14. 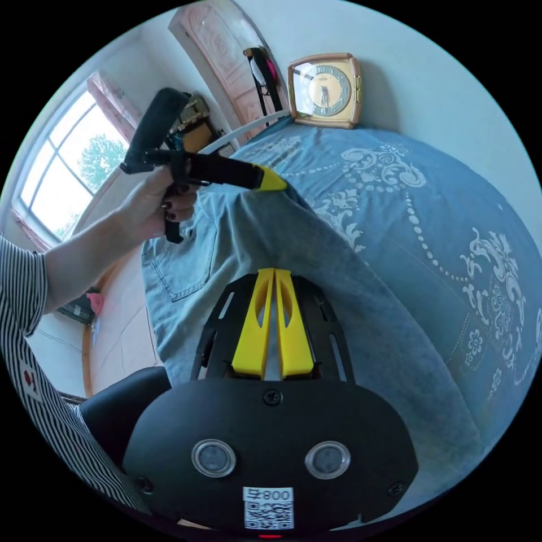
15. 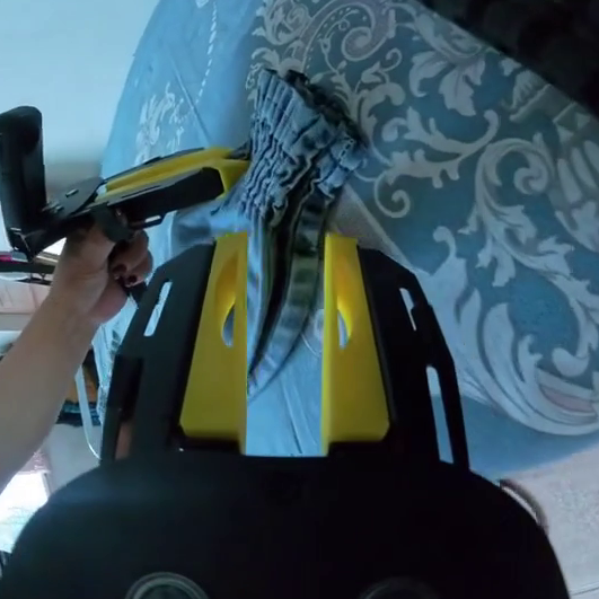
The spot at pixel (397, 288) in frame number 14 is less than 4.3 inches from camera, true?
No
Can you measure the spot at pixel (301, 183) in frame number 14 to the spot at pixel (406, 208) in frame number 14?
Roughly 9.0 inches.
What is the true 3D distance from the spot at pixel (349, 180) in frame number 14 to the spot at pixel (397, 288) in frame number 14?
My estimate is 9.8 inches.
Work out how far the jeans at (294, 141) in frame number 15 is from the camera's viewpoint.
I'd estimate 6.8 inches.
